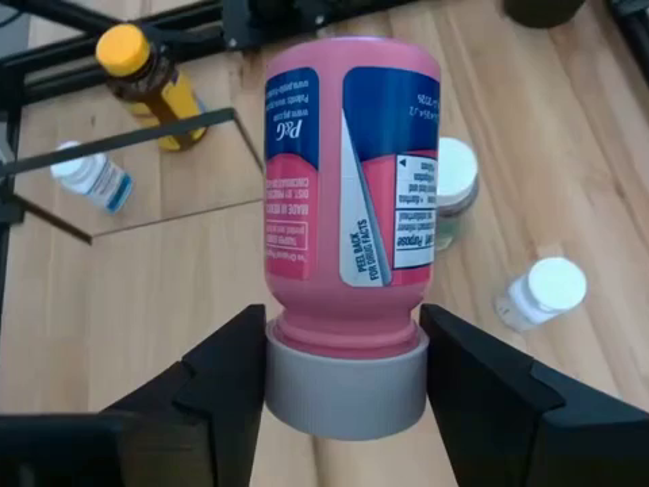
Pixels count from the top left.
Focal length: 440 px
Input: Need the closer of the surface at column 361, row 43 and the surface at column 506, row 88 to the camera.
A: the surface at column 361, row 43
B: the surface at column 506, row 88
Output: A
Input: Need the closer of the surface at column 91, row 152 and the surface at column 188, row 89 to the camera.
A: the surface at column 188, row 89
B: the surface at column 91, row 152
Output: B
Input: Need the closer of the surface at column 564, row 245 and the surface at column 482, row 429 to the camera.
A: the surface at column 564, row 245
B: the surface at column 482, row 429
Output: B
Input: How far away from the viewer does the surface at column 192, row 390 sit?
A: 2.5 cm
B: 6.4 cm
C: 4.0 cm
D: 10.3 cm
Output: B
